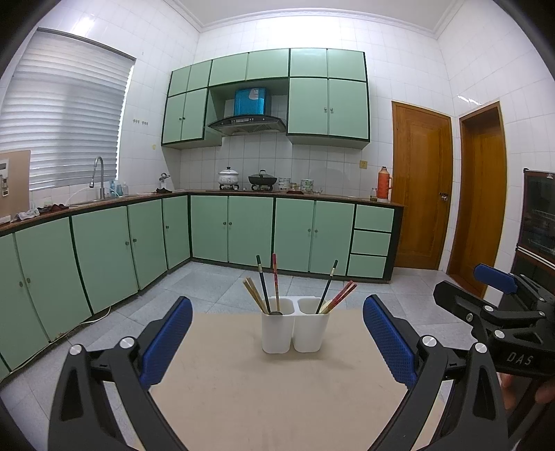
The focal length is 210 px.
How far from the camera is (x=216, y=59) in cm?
173.7

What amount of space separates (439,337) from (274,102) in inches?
110.93

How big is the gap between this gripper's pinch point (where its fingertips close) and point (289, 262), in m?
1.911

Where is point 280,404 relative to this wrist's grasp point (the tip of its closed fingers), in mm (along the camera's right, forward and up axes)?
(6, 172, -276)

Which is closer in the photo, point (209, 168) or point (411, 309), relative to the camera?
point (411, 309)

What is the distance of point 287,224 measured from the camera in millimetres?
1942

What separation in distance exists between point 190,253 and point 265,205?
1.024m

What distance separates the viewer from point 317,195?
1855 mm

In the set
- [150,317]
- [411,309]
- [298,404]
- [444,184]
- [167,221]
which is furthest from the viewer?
[444,184]

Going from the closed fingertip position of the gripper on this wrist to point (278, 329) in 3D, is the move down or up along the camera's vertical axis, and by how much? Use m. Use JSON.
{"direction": "down", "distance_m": 0.163}

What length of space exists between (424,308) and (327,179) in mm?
1656

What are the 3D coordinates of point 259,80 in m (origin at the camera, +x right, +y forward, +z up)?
(-0.179, 1.748, 1.592)

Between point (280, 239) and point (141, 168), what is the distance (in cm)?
170.9

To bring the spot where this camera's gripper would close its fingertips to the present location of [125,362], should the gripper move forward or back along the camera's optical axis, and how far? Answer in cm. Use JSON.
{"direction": "back", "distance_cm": 7.4}

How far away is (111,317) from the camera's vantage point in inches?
42.52

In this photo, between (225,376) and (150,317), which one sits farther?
(150,317)

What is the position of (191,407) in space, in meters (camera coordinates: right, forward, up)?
(-0.155, 0.270, -0.312)

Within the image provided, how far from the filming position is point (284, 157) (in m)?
2.315

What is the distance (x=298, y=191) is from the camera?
1.995 m

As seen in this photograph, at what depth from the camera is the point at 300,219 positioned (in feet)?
6.245

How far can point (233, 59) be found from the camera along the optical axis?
1707 millimetres

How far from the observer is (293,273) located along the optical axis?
204.6 centimetres

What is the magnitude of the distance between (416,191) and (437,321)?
1515 mm

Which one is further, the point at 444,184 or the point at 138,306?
the point at 444,184

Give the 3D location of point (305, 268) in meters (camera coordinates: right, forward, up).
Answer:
(0.263, 2.007, -0.307)

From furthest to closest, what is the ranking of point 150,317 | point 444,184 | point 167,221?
point 444,184 → point 167,221 → point 150,317

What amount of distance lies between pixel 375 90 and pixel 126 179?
9.612 feet
